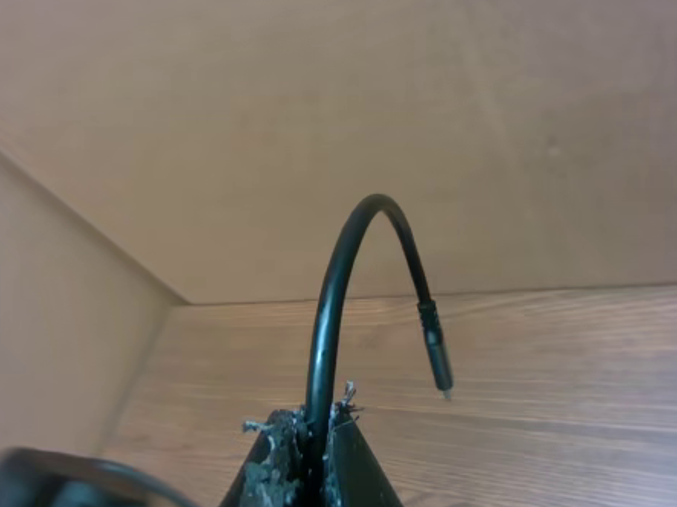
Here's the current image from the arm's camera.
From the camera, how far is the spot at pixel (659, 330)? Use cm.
52.0 centimeters.

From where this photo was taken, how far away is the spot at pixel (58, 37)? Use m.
0.481 meters.

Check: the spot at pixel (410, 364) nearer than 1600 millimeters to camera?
Yes.

